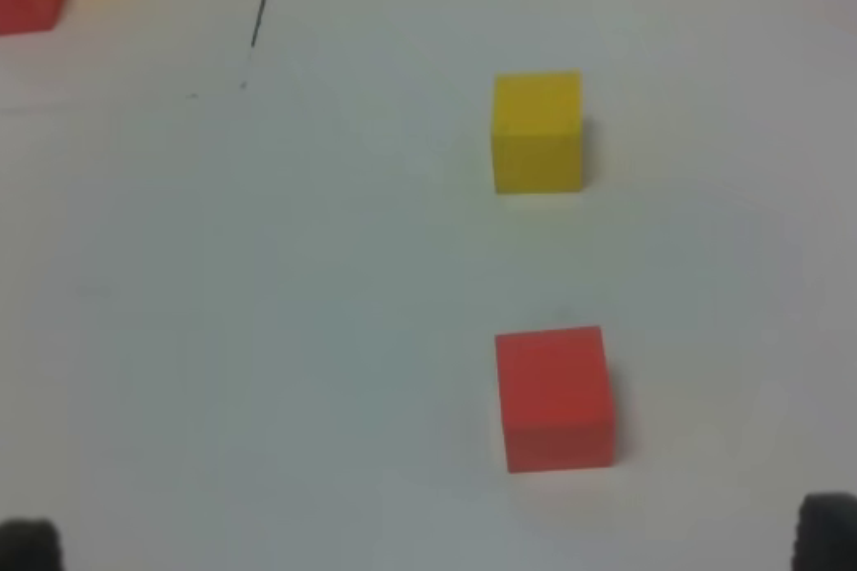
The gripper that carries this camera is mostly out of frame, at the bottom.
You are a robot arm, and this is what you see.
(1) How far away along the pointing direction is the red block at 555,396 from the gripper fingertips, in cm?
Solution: 22.3
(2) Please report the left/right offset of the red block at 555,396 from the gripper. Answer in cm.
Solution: 6.6 to the right
